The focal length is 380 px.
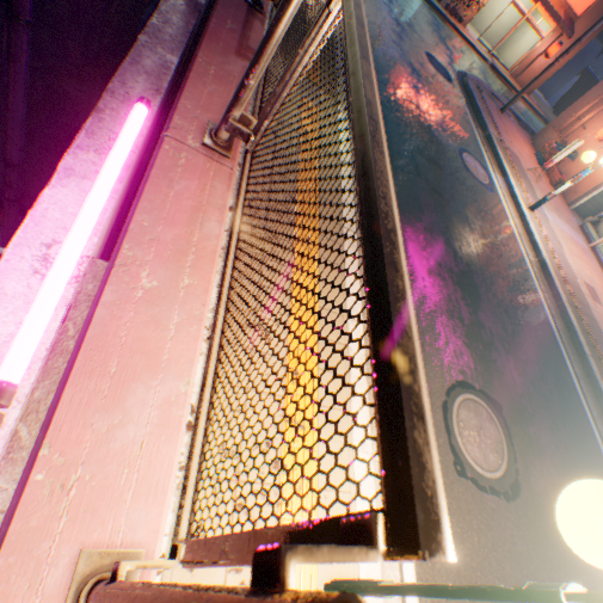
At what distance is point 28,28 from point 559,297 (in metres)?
10.3

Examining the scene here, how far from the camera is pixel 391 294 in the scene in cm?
78

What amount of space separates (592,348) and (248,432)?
8578 mm

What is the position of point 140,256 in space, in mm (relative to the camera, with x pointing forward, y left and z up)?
(1963, 786, 224)

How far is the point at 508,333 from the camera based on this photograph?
21.3 feet

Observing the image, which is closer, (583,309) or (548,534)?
(548,534)

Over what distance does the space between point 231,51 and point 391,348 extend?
3.59 metres

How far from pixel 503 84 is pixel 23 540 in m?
27.0

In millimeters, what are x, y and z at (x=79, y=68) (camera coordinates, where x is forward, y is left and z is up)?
(6433, 3512, 3721)

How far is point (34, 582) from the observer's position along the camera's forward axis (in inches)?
48.6

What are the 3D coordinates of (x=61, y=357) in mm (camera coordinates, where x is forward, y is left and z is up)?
(2457, 1447, -343)

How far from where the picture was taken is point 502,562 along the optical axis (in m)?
3.89

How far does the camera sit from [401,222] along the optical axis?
6.27 metres

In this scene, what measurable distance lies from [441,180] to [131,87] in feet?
21.5

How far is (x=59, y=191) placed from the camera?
2764 mm

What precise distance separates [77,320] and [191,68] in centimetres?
202

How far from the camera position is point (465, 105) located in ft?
42.7

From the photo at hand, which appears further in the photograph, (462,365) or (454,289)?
(454,289)

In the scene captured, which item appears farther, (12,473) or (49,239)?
(49,239)

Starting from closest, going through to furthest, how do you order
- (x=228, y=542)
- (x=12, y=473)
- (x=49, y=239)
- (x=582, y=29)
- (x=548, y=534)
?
(x=228, y=542)
(x=12, y=473)
(x=49, y=239)
(x=548, y=534)
(x=582, y=29)

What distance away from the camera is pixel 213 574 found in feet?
7.71

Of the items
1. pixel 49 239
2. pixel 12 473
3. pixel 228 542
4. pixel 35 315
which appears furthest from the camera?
pixel 49 239

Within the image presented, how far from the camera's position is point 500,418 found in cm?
514
